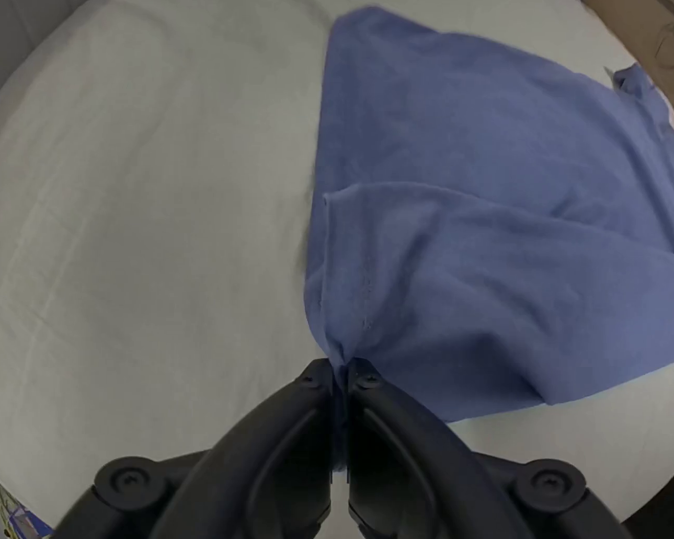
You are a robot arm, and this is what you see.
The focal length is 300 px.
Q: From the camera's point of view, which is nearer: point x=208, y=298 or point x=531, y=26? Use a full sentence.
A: In the depth comparison of point x=208, y=298 and point x=531, y=26, the closer one is point x=208, y=298.
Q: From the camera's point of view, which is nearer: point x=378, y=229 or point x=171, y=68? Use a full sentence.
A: In the depth comparison of point x=378, y=229 and point x=171, y=68, the closer one is point x=378, y=229.
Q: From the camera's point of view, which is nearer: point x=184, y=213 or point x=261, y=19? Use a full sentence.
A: In the depth comparison of point x=184, y=213 and point x=261, y=19, the closer one is point x=184, y=213.
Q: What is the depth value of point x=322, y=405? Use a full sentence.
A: The distance between the lens and point x=322, y=405 is 8.4 centimeters.
